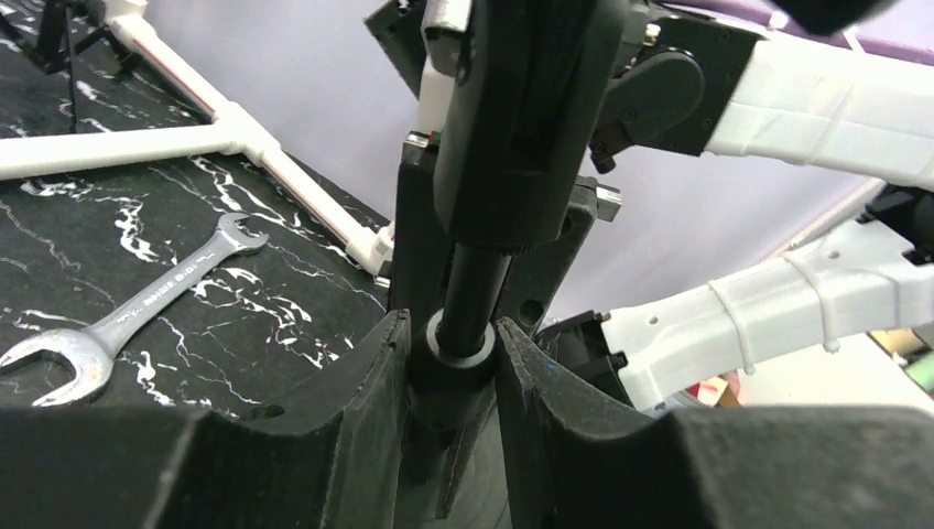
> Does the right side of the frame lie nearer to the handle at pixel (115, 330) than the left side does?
No.
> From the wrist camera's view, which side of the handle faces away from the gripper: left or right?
Left.
